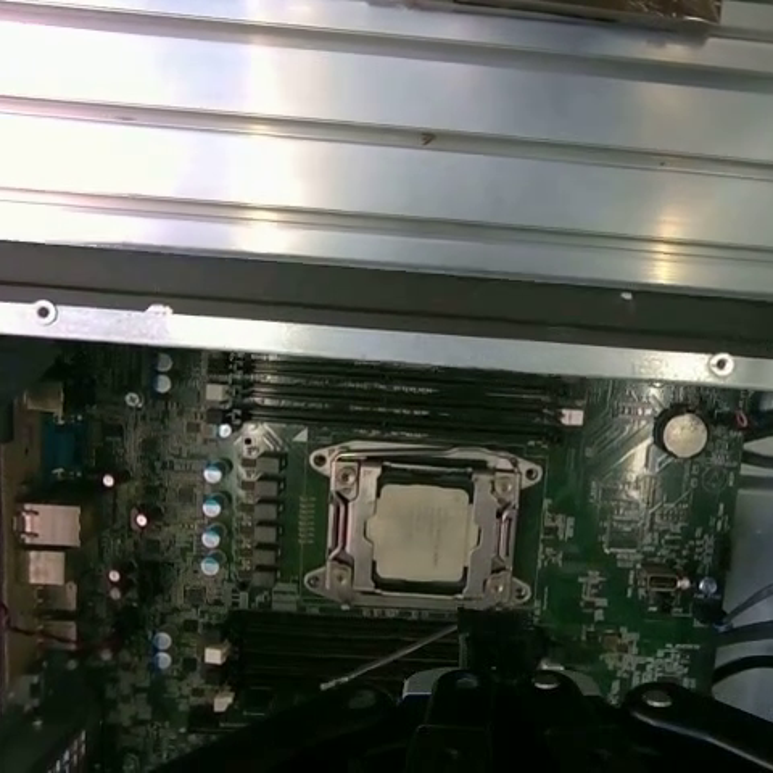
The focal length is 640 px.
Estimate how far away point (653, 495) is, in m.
0.294
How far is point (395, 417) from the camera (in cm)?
28.4
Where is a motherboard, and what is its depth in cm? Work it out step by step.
Location: (293, 516)
Opposite edges: (77, 556), (718, 595)
Span in the image = √((718 − 77)² + (595 − 556)²) = 642 px
Physical span ≈ 29.0 cm
Distance from the camera = focal length × physical span ÷ span in the image = 640 × 29.0 ÷ 642 = 28.9 cm
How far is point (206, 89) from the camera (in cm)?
29.0
